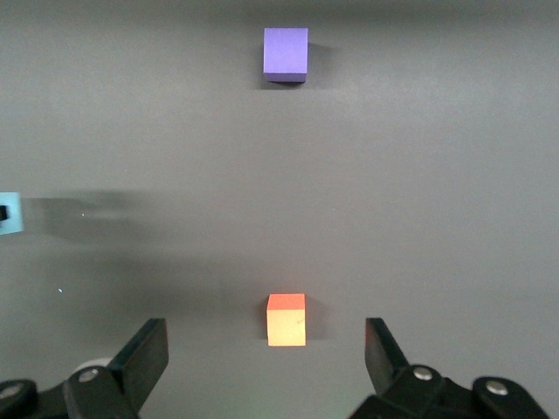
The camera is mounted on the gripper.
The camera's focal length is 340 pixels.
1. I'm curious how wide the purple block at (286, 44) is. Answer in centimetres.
~6.0 cm.
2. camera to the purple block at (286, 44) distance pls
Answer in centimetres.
~47.2 cm.
